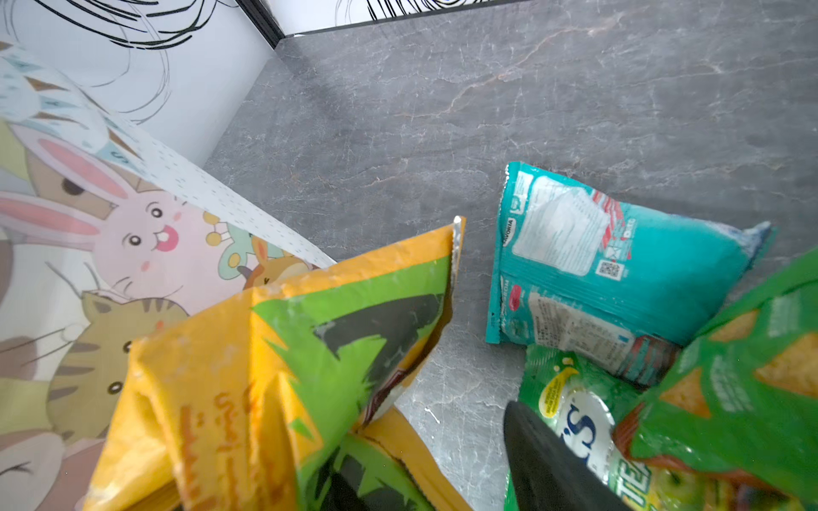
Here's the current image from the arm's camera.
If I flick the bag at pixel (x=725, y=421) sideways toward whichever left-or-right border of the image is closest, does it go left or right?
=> right
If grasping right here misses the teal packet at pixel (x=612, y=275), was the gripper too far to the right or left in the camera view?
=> left
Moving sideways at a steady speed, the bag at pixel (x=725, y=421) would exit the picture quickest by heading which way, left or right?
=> right
